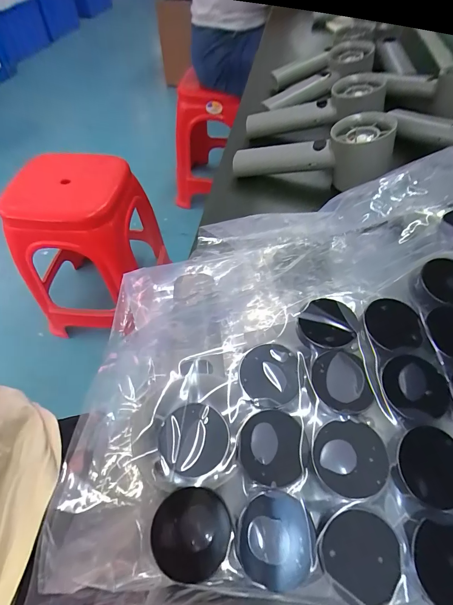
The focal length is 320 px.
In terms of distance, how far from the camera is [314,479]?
128 millimetres

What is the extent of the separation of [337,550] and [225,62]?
1.306m

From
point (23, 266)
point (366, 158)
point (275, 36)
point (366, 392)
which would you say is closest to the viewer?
point (366, 392)

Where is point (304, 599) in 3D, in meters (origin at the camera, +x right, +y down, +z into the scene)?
(0.027, 0.103, 0.112)

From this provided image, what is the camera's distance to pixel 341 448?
0.434 feet

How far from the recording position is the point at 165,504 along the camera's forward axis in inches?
4.82

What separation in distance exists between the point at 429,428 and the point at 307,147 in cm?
29.6

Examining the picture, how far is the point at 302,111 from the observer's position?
392mm

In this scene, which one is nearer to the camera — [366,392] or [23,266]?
[366,392]

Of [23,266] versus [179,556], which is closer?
[179,556]

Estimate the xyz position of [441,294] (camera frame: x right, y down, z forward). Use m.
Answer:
(0.114, -0.004, 0.171)

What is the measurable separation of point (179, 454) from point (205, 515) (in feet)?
0.078

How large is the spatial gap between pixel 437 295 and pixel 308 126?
0.304 metres

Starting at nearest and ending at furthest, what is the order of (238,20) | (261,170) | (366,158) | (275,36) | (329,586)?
(329,586) < (366,158) < (261,170) < (275,36) < (238,20)

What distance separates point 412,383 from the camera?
14.6cm

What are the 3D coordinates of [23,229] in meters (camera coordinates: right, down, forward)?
(-0.494, -0.176, 0.784)

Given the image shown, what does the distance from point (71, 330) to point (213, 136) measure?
1.000m

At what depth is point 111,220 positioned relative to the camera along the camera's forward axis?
81.9 cm

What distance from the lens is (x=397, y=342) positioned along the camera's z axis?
0.513 feet

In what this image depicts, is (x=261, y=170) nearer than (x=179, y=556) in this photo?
No

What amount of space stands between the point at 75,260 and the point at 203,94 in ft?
2.430

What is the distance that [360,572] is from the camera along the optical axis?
0.115 m

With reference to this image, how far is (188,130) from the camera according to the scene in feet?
4.142
